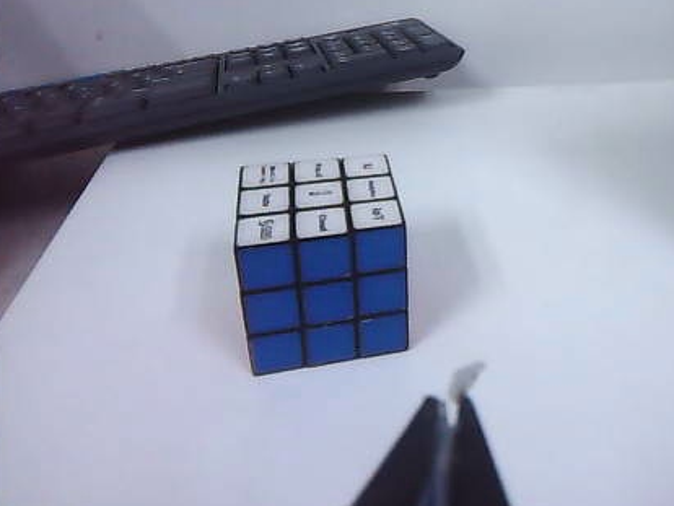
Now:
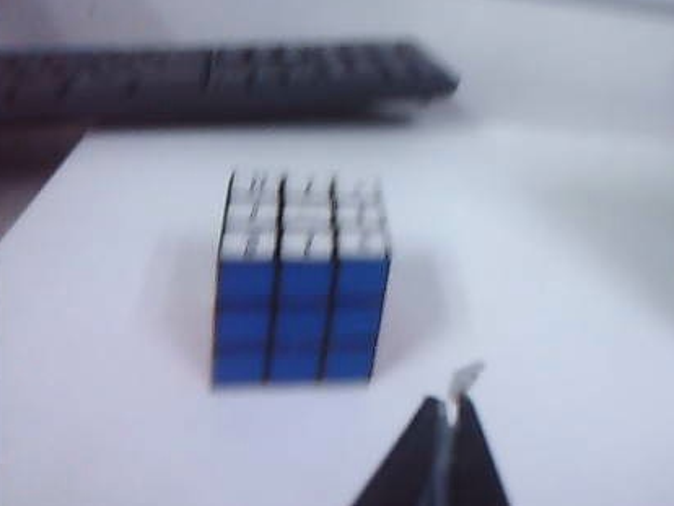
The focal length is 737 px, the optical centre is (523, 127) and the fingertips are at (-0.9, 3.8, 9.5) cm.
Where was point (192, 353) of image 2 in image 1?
[231, 343]
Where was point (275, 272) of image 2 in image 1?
[293, 257]
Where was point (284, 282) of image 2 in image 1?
[304, 267]
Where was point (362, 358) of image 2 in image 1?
[397, 329]
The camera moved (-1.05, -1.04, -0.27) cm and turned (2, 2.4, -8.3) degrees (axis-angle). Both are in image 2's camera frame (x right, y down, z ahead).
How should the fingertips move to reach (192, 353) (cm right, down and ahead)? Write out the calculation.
Same point in image 1: (231, 343)
Lens distortion: small
With the camera's turn undone = (231, 343) rotated by (-2, -2.4, 8.3) degrees = (161, 327)
Disparity in x = 161 - 192 = -31 px
Pixels from centre = 161 - 523 = -362 px
Depth = (focal length × move right - pixels from centre × move ahead) / disparity = (737 × (-1.05) - (-362) × (-0.27)) / (-31) = (-773.85 - 97.74) / (-31) = -871.59 / (-31) = 28.1 cm
Right of the camera = (x - centre x) × depth / focal length = (192 - 523) × 28.1 / 737 = -12.6 cm
Down from the camera = (y - centre y) × depth / focal length = (353 - 127) × 28.1 / 737 = 8.6 cm
From the fingertips = (right, down, depth) - fingertips = (-12.6, 8.6, 28.1) - (-0.9, 3.8, 9.5) = (-11.7, 4.8, 18.6) cm
If I closed now, would that point be between the fingertips? no
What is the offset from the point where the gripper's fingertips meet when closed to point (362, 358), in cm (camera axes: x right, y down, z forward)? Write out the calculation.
Same point in image 1: (397, 329)
Lens distortion: small
With the camera's turn undone = (397, 329) rotated by (-2, -2.4, 8.3) degrees = (333, 336)
Disparity in x = 333 - 362 = -29 px
Pixels from centre = 333 - 523 = -190 px
Depth = (focal length × move right - pixels from centre × move ahead) / disparity = (737 × (-1.05) - (-190) × (-0.27)) / (-29) = (-773.85 - 51.3) / (-29) = -825.15 / (-29) = 28.5 cm
Right of the camera = (x - centre x) × depth / focal length = (362 - 523) × 28.5 / 737 = -6.2 cm
Down from the camera = (y - centre y) × depth / focal length = (358 - 127) × 28.5 / 737 = 8.9 cm
From the fingertips = (right, down, depth) - fingertips = (-6.2, 8.9, 28.5) - (-0.9, 3.8, 9.5) = (-5.3, 5.1, 19.0) cm
If I closed now, would that point be between the fingertips? no
